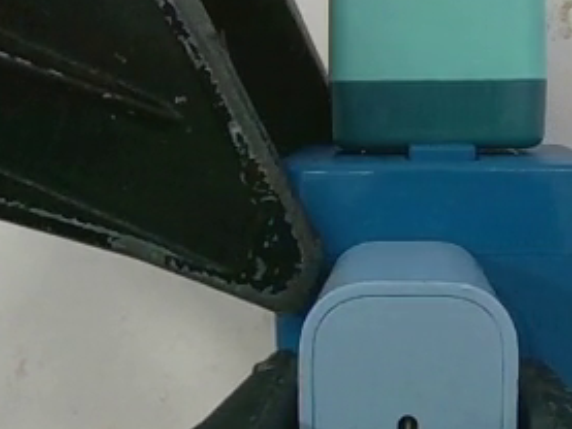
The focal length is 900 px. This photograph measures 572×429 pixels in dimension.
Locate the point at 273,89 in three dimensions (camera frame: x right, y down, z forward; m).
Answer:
(-0.002, -0.029, 0.211)

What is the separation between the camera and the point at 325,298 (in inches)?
4.39

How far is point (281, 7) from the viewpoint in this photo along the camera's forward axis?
0.207m

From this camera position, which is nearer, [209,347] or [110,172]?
[110,172]

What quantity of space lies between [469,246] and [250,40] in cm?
8.5

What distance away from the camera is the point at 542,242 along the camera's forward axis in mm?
147

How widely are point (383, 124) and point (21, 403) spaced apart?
0.714ft

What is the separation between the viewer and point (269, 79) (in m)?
0.211

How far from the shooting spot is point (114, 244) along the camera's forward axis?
0.151 m

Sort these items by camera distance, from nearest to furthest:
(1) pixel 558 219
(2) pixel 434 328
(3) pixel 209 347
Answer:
(2) pixel 434 328
(1) pixel 558 219
(3) pixel 209 347

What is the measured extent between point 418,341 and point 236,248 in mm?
49

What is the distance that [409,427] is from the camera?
11.0 centimetres

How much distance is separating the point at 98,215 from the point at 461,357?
69mm

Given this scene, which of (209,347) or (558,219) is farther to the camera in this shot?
(209,347)

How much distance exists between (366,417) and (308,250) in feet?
0.145

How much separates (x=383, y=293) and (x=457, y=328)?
1.0cm

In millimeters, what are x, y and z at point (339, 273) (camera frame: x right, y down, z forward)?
(8, 8, 125)

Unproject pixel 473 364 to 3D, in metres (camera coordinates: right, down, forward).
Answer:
(0.023, 0.019, 0.109)

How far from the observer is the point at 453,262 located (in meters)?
0.126

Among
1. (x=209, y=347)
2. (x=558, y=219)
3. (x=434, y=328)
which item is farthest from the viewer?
(x=209, y=347)

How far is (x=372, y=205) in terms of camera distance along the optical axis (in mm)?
152

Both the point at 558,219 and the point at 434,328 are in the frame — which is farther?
the point at 558,219

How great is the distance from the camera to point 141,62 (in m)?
0.145
